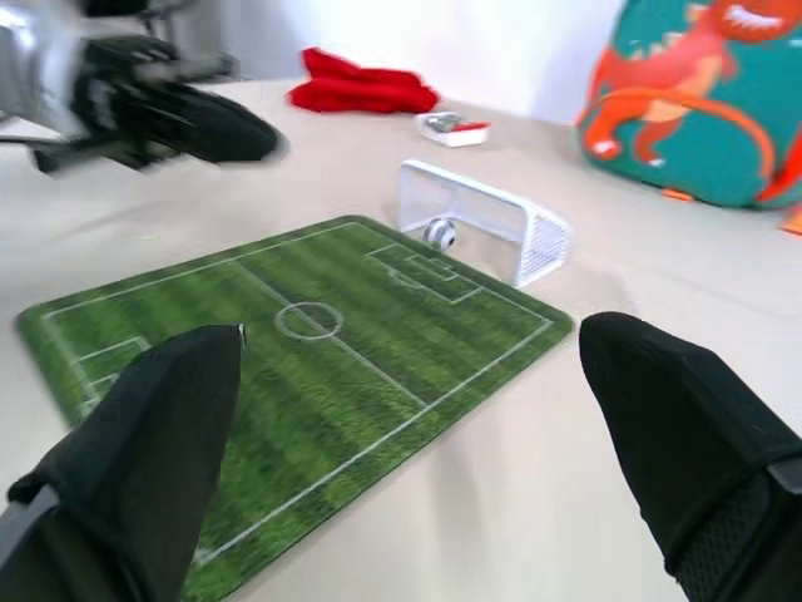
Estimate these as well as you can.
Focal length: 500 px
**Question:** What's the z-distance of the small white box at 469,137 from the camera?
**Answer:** 24.6 in

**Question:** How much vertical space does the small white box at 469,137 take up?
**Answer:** 0.8 in

